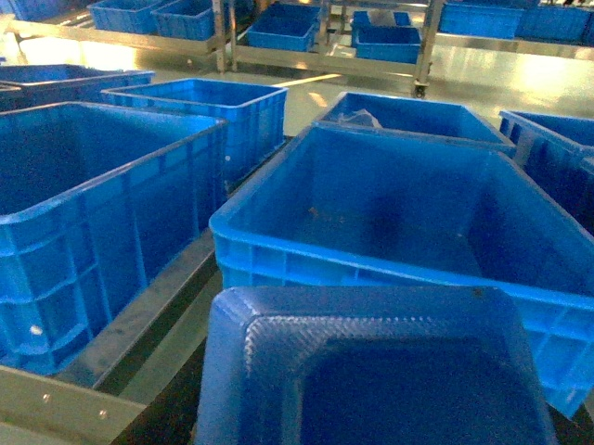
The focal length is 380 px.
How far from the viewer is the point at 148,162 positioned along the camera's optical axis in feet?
1.384

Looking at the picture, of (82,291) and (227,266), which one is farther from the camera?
(82,291)

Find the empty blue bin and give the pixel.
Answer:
(390, 209)

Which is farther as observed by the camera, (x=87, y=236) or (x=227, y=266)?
(x=87, y=236)

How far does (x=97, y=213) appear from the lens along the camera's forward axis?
35.1 centimetres

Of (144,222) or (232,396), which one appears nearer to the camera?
(232,396)

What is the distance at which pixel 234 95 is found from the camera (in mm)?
1122

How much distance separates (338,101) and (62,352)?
74.7 cm

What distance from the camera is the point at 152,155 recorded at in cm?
43.2

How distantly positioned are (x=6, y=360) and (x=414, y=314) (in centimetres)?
40.1

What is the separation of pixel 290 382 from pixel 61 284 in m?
0.333

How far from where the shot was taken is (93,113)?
67.6 centimetres

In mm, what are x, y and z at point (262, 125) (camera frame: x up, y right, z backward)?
(263, -108, -915)

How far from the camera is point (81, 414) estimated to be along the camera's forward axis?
31.7 cm

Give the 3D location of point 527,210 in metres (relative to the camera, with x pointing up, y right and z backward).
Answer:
(0.025, 0.264, -0.441)

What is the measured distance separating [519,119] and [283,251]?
834 mm

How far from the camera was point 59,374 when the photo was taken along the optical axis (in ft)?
1.073

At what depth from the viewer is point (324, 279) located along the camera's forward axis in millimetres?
274
